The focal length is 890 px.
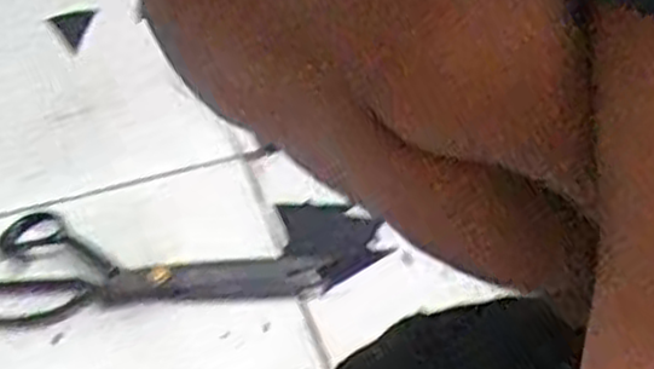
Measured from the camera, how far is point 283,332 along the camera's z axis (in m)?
0.57

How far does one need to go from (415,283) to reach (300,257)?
3.13 inches

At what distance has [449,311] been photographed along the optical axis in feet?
1.86

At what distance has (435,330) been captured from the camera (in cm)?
55.9

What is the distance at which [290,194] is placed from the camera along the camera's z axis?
65.2 centimetres

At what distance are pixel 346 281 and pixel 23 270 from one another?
0.22 metres

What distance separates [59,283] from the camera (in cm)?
59.0

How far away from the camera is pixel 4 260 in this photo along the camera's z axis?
2.000ft

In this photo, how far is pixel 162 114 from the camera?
2.383 feet

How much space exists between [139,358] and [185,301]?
0.05 metres

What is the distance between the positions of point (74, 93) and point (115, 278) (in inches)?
8.25

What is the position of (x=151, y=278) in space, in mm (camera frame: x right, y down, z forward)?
(-118, 63, 589)

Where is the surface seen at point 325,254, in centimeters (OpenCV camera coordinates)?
(-0.1, 4.8, 60.9)

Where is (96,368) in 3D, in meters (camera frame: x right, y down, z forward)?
(-0.147, 0.117, 0.552)

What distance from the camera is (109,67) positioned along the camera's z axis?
760 mm

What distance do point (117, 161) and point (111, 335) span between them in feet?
0.56

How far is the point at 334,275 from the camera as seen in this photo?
0.60m

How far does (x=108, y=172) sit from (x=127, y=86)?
0.09m
